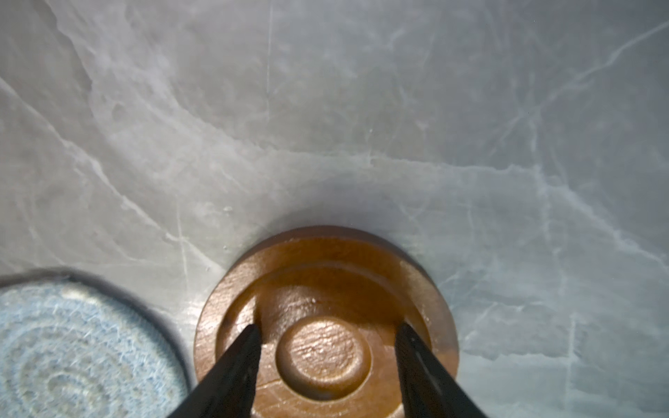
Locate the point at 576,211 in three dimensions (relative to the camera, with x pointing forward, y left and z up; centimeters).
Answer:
(9.3, -9.9, -0.4)

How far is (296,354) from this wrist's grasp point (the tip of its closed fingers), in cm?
1.8

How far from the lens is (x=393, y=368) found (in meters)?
0.101

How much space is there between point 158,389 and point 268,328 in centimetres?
7.0

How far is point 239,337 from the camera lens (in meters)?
0.084

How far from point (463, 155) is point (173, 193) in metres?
0.114

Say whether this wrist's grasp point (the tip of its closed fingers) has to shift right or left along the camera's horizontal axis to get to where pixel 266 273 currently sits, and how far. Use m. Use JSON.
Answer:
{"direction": "left", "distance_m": 0.023}

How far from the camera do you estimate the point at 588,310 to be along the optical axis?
102mm

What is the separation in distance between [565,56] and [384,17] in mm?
65

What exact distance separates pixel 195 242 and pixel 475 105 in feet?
0.396

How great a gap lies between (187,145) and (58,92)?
1.92 inches

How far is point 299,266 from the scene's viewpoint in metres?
0.092

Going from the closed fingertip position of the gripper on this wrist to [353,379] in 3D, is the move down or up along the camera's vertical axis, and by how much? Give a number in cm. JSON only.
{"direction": "down", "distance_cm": 2.3}

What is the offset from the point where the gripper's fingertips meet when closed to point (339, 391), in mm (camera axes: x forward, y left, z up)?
(11, -7, -29)

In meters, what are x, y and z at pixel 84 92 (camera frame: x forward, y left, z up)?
(0.085, 0.088, 0.037)

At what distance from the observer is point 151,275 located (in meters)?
0.103

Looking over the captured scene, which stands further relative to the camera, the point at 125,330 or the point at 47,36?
the point at 125,330

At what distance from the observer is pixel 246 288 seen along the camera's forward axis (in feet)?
0.313

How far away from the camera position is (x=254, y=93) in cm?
8.5

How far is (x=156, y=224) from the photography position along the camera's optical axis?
0.319 ft

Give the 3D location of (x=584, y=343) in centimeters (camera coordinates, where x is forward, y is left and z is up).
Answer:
(10.5, -11.6, -5.9)

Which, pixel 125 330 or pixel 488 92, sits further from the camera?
pixel 125 330

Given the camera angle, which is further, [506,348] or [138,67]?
[506,348]

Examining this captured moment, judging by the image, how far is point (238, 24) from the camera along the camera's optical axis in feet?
0.262

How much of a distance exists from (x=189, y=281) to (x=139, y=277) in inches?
0.87
